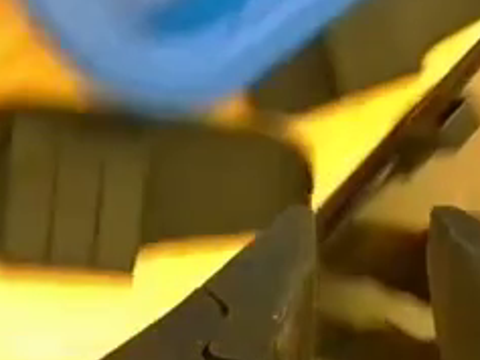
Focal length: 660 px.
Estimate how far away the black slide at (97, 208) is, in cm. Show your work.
True span ~ 8.6 cm
Endpoints: (93, 267), (106, 114)
Span in the image = sqrt((106 - 93)**2 + (267 - 114)**2) = 154 px
Depth = focal length * true span / span in the image = 660 * 8.6 / 154 = 36.9 cm
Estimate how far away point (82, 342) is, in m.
0.419
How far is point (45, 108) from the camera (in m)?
0.367
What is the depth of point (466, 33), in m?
0.553
